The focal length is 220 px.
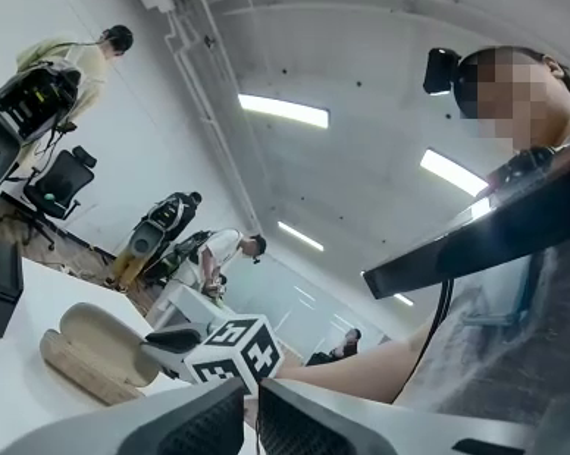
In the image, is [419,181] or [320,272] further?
[320,272]

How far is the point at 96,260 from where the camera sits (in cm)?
243.1

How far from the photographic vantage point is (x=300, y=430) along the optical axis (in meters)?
0.061

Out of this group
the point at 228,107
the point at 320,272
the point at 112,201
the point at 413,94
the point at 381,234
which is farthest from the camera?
the point at 320,272

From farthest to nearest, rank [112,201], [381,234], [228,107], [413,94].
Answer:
[381,234] → [228,107] → [112,201] → [413,94]

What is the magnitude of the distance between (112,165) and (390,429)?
3603 mm

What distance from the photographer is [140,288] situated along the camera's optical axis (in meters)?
2.815

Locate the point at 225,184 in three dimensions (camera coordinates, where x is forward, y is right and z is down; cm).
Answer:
(461.1, -123.1, -94.0)

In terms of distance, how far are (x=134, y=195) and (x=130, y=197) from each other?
0.074 meters

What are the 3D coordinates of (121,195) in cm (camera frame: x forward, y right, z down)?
(283.0, -240.9, -56.9)

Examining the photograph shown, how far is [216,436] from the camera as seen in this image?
65mm

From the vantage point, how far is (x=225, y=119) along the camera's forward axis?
3.460 meters

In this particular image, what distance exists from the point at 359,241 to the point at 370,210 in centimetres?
108.0

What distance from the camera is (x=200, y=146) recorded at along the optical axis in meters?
3.716

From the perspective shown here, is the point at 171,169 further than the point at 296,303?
No

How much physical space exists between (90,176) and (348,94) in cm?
327.0

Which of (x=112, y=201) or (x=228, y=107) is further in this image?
(x=228, y=107)

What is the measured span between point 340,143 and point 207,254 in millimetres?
2557

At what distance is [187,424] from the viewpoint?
0.170ft

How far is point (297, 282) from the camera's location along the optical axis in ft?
16.635

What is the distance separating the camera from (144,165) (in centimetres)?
298.5

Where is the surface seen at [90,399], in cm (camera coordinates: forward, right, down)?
(15.6, -23.6, 20.3)

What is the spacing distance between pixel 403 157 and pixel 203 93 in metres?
2.826
